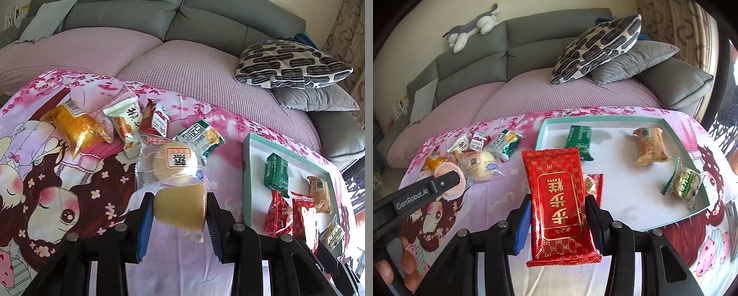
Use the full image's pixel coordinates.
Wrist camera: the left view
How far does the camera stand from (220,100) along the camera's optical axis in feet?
1.325

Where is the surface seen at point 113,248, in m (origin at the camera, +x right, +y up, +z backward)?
(-0.031, -0.044, -0.057)

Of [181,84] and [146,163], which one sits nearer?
[146,163]

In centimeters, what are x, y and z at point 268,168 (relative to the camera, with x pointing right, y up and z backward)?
(15.5, -3.5, -26.3)

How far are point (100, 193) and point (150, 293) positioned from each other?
0.139 metres

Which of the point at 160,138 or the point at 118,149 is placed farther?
the point at 118,149

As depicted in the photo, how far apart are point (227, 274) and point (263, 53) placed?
60.8 cm

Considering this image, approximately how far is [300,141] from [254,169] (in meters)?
0.276

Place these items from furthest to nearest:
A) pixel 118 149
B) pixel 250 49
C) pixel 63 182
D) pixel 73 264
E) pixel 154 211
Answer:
pixel 250 49 → pixel 118 149 → pixel 63 182 → pixel 154 211 → pixel 73 264

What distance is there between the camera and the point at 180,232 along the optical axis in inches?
7.04

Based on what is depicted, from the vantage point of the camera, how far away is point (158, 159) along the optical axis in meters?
0.181

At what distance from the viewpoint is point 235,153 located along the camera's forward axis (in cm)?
28.6

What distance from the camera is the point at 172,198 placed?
106 millimetres

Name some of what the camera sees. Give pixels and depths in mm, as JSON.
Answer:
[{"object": "cartoon cloth", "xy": [46, 185], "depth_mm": 161}]

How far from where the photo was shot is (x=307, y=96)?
423 mm

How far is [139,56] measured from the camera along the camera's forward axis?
1.739ft

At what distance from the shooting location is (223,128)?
316 millimetres

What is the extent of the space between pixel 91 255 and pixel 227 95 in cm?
43.7
